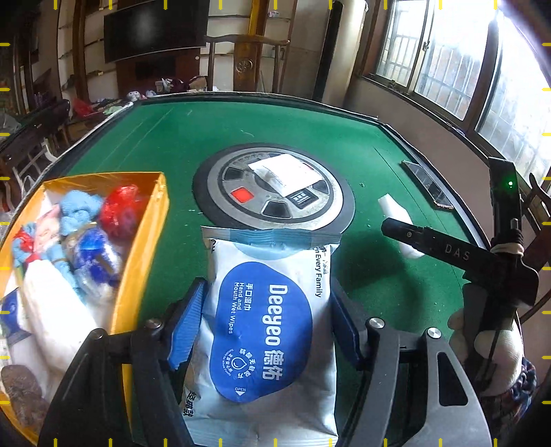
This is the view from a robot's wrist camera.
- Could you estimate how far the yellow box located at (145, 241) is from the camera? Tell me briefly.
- Somewhere near 166 mm.
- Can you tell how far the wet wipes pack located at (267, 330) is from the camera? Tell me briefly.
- Approximately 85 mm.
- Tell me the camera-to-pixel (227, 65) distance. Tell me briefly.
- 1779 mm, roughly.
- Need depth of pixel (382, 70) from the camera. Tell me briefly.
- Roughly 1443 mm.
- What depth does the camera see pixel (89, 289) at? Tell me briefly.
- That's 131 mm.
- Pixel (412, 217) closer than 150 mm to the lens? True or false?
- false
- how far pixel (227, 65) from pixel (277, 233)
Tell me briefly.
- Close to 2441 mm.
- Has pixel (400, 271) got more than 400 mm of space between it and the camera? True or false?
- false
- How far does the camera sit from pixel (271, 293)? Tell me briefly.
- Maybe 94 mm.
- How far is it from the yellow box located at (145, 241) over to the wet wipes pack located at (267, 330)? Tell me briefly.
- I'd say 137 mm.
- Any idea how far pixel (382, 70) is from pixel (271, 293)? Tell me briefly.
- 2382 mm
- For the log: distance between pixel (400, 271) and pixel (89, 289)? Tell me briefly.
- The distance is about 324 mm.
